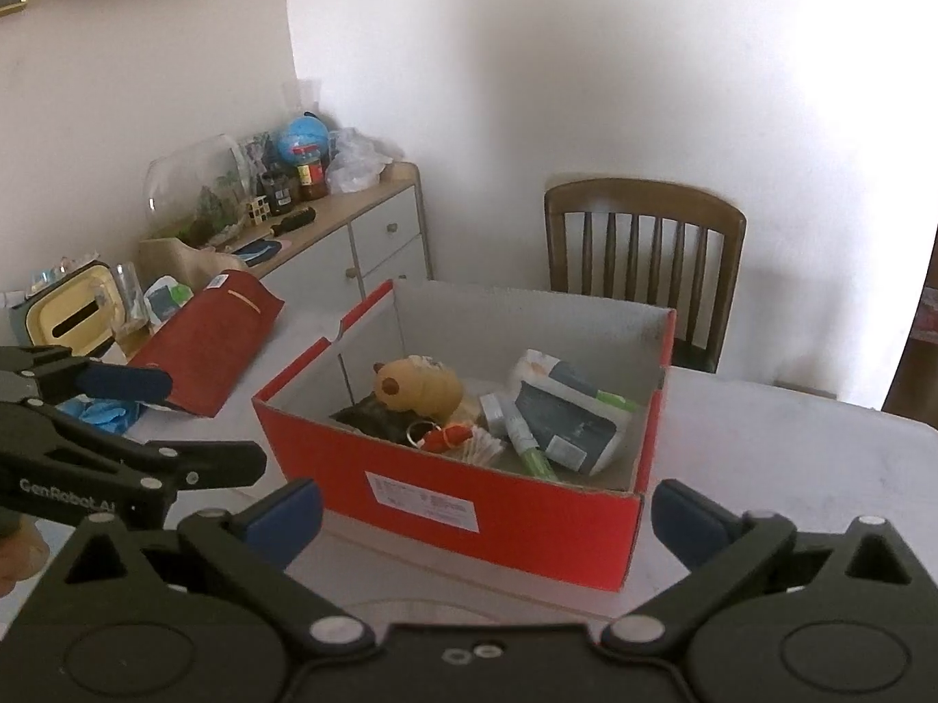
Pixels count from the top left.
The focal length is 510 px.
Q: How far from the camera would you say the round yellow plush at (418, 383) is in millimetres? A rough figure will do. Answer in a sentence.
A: The camera depth at the round yellow plush at (418, 383) is 386 millimetres.
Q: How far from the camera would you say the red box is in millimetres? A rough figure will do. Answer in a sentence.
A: The camera depth at the red box is 282 millimetres.
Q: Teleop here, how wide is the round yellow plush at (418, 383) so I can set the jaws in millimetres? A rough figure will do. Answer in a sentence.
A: A grasp on the round yellow plush at (418, 383) requires a jaw opening of about 43 millimetres.
